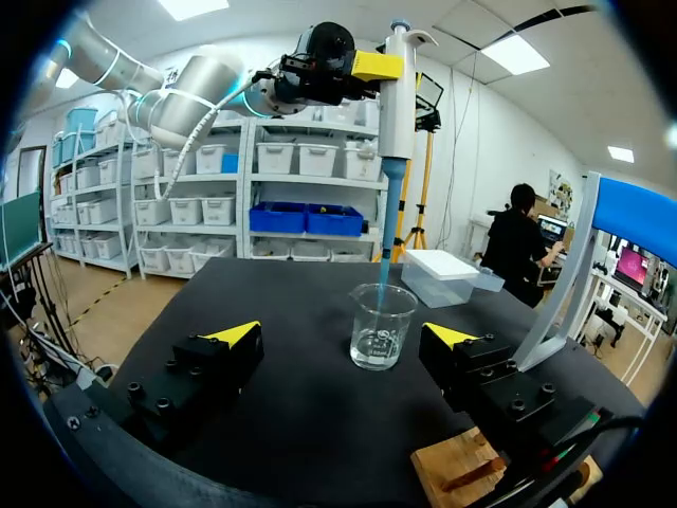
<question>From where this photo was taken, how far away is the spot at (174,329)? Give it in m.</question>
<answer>roughly 0.222 m</answer>
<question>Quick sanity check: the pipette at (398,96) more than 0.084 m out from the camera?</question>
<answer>yes</answer>
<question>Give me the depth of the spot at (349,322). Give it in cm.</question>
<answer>roughly 30.7 cm</answer>
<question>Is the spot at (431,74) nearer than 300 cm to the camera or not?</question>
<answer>yes</answer>
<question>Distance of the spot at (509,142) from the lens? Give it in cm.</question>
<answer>roughly 221.3 cm</answer>
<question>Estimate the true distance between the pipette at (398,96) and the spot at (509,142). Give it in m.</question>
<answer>roughly 3.364 m</answer>
